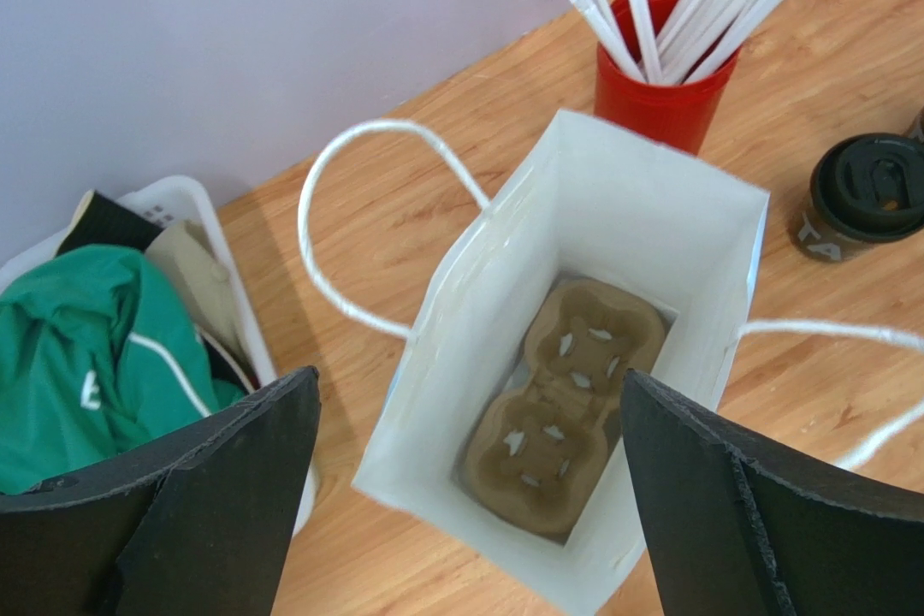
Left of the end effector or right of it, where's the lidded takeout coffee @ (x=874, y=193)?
right
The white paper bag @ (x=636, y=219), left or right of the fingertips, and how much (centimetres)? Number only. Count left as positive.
-10.1
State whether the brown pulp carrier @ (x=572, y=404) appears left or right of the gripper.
right
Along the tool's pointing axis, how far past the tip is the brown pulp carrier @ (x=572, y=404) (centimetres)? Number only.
16.4
